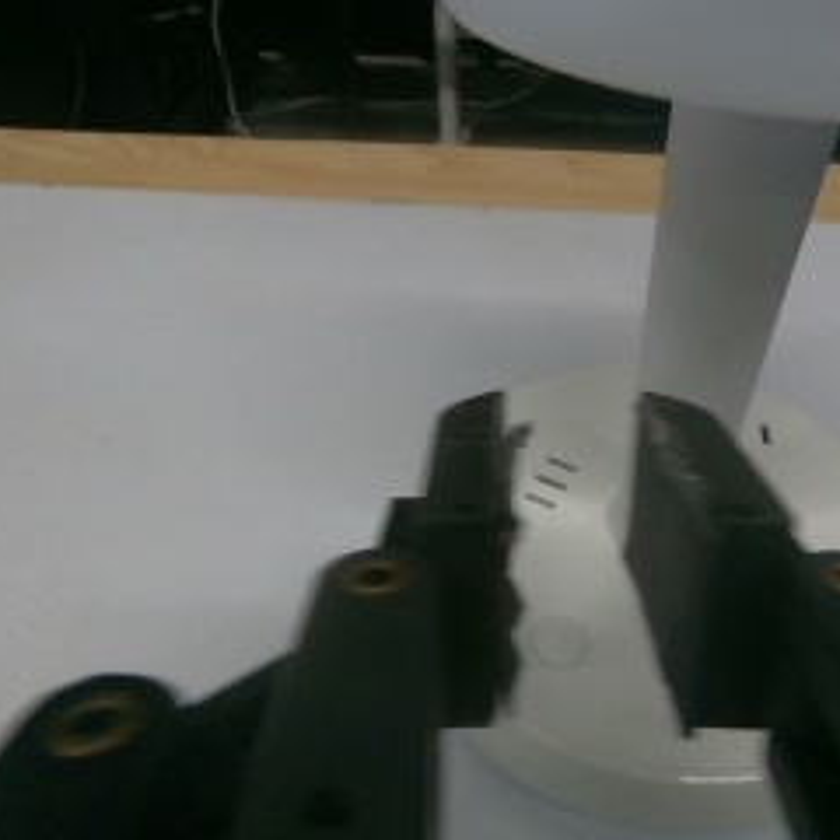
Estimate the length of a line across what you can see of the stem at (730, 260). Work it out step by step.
Real size ≈ 2.2 cm
Edges: (655, 238), (789, 279)
Size in pixels = √((789 - 655)² + (279 - 238)²) = 140 px
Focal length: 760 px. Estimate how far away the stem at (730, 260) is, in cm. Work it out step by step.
Depth = focal length · real size / size in pixels = 760 · 2.2 / 140 = 11.9 cm
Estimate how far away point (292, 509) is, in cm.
21.8
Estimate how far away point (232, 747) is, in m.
0.064
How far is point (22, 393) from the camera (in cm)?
25.0
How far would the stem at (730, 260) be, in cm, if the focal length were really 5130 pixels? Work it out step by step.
Depth = focal length · real size / size in pixels = 5130 · 2.2 / 140 = 80.6 cm
